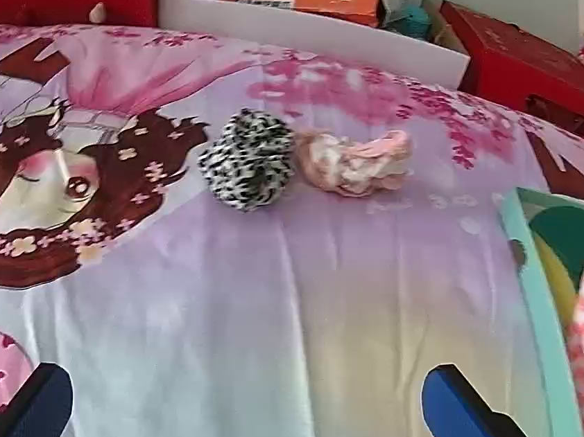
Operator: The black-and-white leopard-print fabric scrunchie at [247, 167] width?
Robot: 52 mm wide.
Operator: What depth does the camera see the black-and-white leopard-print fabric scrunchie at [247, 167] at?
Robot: It's 245 mm away.
